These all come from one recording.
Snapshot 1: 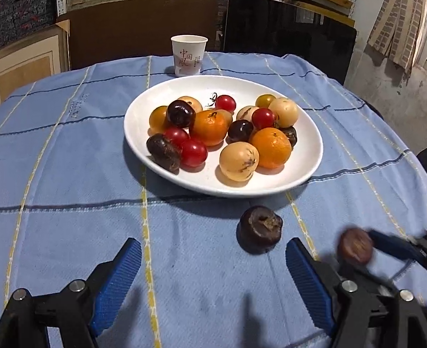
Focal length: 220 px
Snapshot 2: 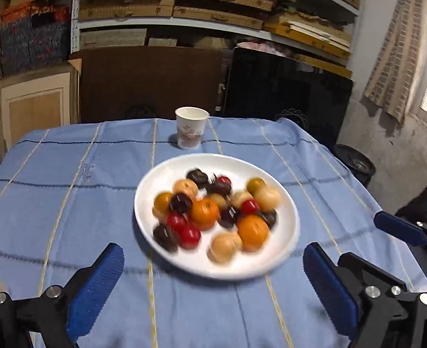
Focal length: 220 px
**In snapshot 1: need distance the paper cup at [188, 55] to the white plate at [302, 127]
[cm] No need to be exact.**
25 cm

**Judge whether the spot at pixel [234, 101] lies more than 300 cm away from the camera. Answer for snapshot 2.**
no

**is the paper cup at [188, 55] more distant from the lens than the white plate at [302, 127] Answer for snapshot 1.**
yes

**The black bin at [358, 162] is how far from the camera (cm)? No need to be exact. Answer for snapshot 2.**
131 cm

